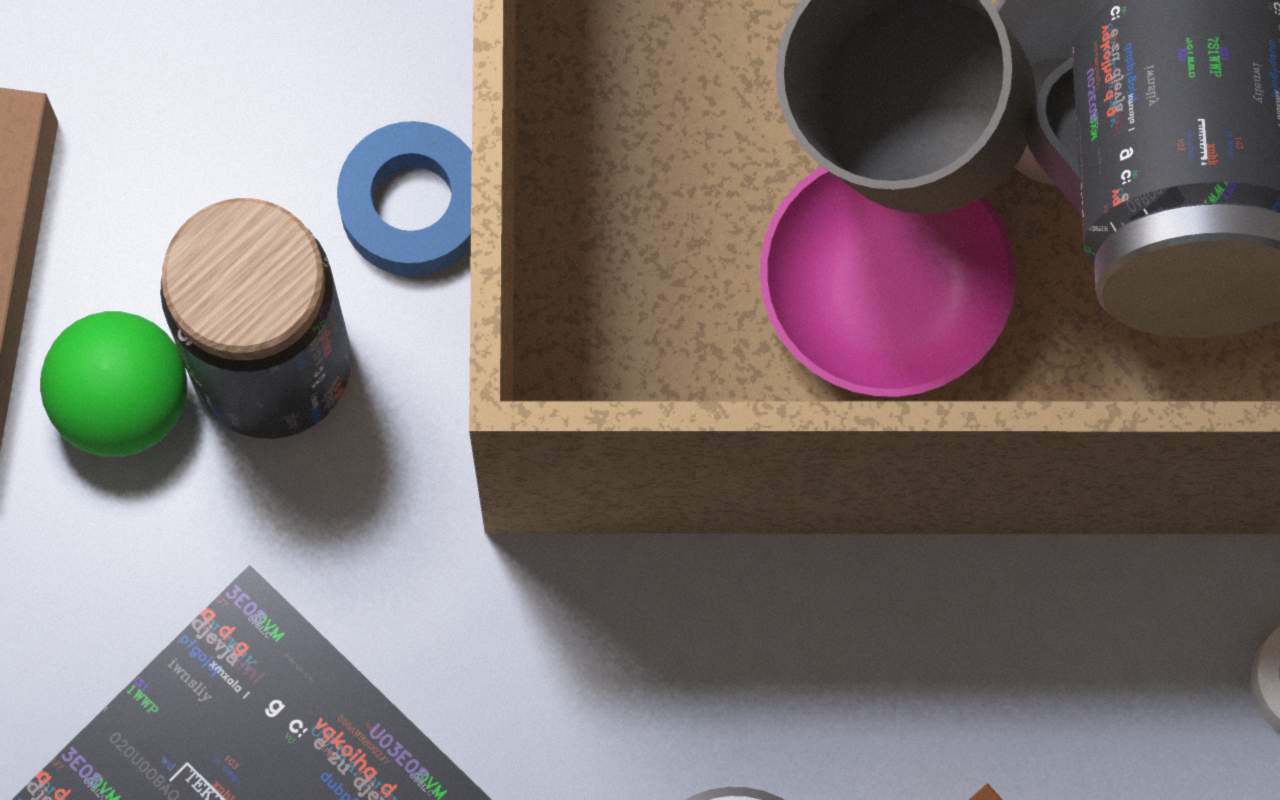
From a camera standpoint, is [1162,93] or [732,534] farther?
[732,534]

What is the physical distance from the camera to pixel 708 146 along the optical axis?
5.302ft

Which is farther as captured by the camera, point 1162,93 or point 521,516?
point 521,516

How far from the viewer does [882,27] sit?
1.546 meters

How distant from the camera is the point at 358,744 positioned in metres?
1.533

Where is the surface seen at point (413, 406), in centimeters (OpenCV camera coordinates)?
(-8.9, 0.3, 159.2)

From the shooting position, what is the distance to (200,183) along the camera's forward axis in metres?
1.614

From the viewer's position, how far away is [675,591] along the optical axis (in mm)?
1575

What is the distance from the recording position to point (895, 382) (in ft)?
5.171

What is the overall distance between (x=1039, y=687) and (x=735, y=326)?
0.610 ft

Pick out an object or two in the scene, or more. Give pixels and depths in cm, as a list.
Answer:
- bowl [884, 287]: 159.8 cm

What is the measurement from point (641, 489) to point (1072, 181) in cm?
19.6

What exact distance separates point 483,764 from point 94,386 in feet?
0.684

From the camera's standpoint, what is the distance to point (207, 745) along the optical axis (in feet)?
5.029

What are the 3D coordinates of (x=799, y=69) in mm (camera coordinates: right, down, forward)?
(59, -122, 1493)

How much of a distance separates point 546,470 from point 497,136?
0.125 m

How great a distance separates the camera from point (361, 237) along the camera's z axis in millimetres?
1589
